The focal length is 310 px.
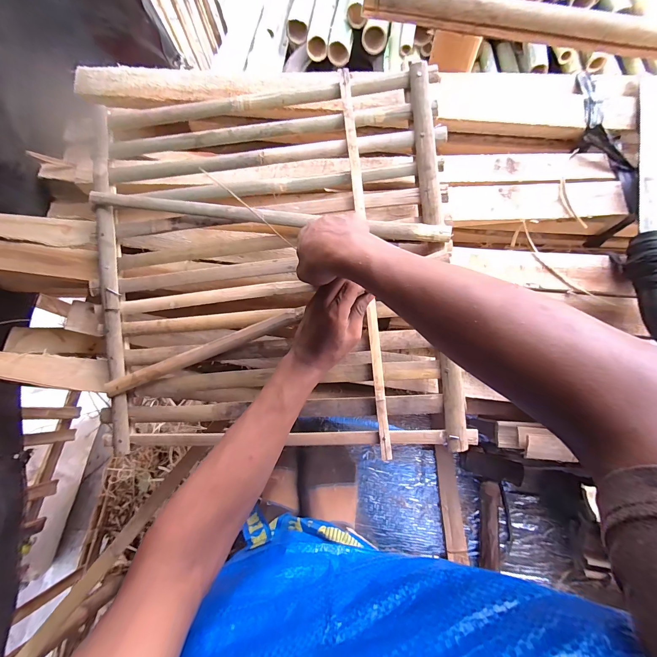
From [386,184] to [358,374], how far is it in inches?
11.08

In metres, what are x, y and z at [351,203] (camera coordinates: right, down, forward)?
(0.031, -0.166, 0.408)

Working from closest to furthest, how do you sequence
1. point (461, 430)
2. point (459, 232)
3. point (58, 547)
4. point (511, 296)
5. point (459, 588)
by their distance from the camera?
point (511, 296) < point (459, 588) < point (461, 430) < point (459, 232) < point (58, 547)

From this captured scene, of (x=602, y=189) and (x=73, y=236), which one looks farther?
(x=73, y=236)

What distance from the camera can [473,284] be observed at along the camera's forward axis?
19.4cm

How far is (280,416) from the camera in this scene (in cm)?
32.8

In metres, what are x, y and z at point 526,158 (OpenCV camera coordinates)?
(0.282, -0.243, 0.438)

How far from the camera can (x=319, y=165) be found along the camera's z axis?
45.8 cm

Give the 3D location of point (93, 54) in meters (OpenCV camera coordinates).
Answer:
(-0.499, -0.582, 0.652)

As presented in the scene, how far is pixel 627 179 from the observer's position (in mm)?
407

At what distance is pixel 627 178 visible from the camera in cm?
40.7

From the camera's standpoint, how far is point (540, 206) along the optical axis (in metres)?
0.415

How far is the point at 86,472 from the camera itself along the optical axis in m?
1.090

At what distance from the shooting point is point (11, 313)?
0.569m

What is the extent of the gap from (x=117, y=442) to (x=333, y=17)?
5.555 feet

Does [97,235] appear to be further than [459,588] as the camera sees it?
Yes

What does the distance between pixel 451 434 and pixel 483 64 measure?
1.570 meters

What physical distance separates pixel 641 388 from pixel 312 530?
392 mm

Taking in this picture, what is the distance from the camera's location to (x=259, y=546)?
0.382 m

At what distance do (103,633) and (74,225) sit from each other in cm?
51.8

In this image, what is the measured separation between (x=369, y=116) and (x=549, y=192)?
26.6cm

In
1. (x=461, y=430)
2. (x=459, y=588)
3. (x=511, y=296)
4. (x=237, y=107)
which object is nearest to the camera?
(x=511, y=296)

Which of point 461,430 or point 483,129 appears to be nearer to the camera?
point 461,430
